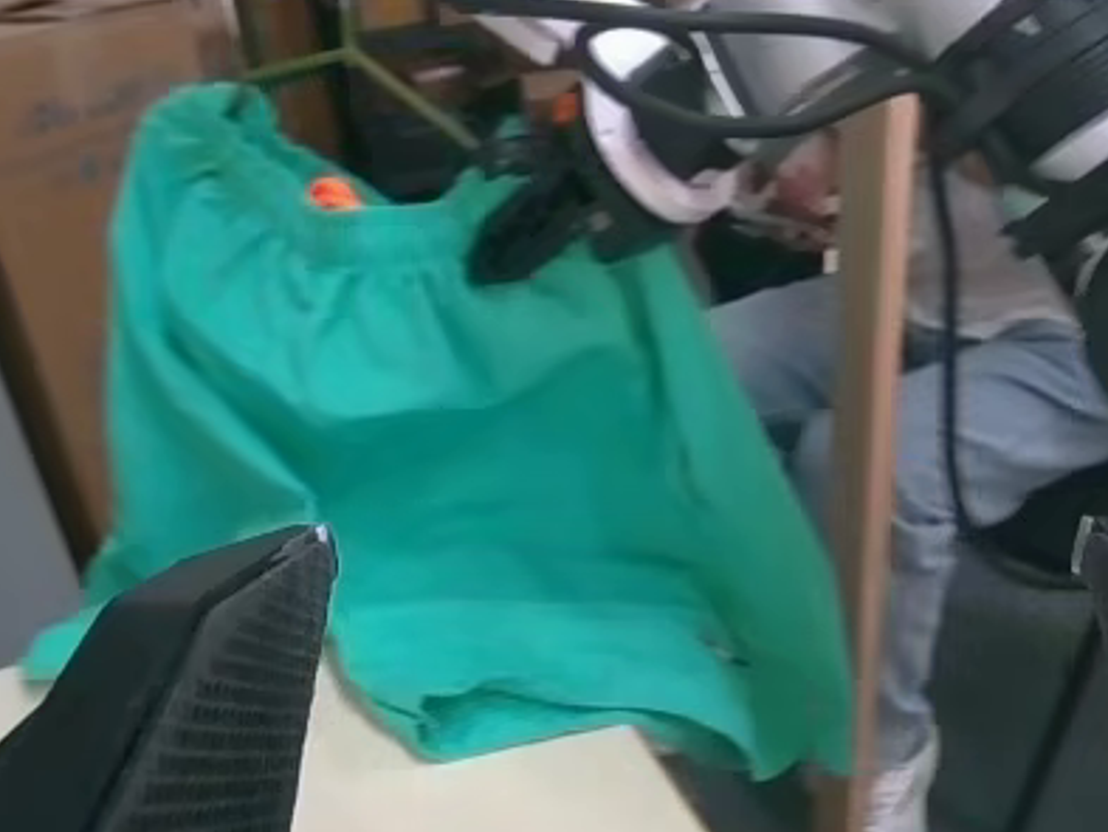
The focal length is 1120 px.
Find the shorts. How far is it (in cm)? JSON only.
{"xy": [458, 472], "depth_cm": 48.5}
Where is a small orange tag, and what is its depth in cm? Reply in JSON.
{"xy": [319, 196], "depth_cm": 48.3}
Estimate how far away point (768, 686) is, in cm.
48.9
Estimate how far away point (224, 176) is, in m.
0.50
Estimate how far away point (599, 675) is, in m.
0.45
